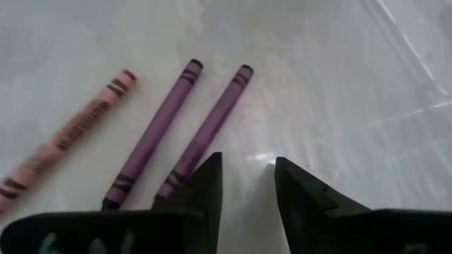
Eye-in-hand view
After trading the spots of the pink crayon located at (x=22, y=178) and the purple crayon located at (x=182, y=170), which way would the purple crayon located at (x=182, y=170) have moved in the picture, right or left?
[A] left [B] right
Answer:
A
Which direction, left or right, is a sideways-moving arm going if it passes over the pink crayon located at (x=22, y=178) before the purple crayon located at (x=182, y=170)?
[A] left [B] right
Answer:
B
